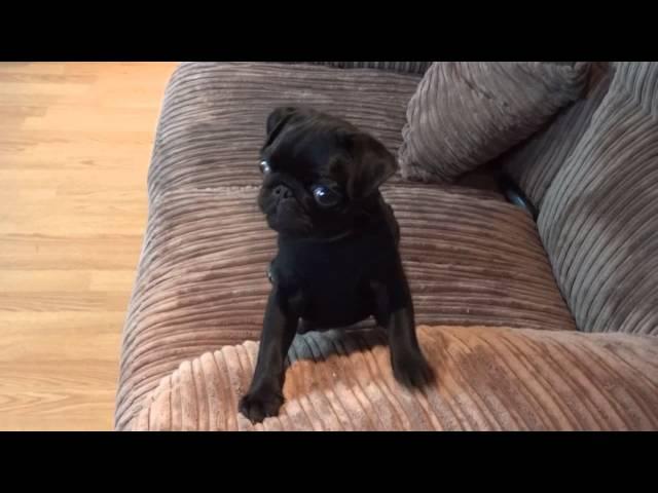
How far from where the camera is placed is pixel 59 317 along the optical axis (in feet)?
6.37

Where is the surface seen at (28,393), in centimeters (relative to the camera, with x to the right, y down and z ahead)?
(-71, 35, 176)

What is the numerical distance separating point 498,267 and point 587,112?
35 cm

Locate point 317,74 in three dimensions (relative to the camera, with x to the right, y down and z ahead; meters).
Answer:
(-0.03, -0.43, 1.88)

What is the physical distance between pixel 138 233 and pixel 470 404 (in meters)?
1.50

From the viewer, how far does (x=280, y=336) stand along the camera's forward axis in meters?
1.04

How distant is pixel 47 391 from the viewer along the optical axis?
5.80 ft

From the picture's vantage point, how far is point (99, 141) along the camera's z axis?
2.56m

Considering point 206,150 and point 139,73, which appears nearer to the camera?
point 206,150

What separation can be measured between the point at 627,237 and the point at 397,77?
0.84 m

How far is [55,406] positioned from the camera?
1736 millimetres

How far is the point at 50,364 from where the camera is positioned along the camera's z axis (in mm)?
1828

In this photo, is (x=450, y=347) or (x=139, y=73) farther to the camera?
(x=139, y=73)

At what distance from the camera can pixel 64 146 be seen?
253 cm

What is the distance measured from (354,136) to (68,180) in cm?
165

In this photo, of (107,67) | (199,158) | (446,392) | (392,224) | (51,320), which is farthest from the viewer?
(107,67)

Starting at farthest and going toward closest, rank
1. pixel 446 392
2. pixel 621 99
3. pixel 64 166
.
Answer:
pixel 64 166, pixel 621 99, pixel 446 392

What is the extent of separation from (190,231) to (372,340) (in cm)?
52

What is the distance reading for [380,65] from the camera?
193 cm

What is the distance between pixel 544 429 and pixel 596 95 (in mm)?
821

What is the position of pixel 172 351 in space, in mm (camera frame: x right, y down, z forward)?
(-256, 172, 1220)

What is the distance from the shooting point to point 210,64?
1901 mm

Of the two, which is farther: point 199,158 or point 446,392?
point 199,158
